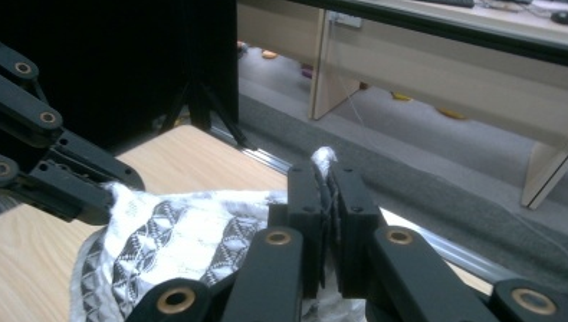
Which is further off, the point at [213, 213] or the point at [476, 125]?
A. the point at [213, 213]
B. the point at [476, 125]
B.
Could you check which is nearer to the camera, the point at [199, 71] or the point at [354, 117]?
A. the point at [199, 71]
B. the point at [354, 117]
A.
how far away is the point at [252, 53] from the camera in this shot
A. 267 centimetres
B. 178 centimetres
A.
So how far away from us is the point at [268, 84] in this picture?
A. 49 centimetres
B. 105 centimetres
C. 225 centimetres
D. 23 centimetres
C.
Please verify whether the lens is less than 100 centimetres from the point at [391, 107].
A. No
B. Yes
A.
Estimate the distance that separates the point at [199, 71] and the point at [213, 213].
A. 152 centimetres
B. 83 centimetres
A.
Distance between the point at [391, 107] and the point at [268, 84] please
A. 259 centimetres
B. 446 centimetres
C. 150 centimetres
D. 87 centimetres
D.
